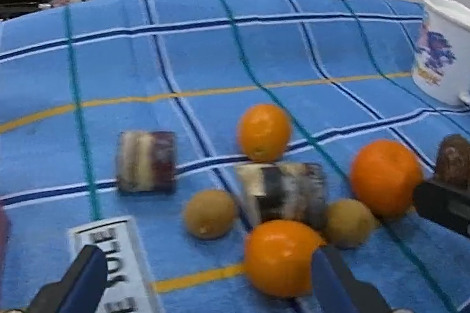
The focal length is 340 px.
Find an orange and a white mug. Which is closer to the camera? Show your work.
Orange: pixel (282, 258), depth: about 13.8 cm
White mug: pixel (455, 54), depth: about 25.8 cm
Depths: 13.8 < 25.8
Closer to the camera: orange
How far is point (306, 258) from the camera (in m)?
0.139
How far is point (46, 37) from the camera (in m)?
0.275
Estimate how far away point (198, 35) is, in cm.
30.3
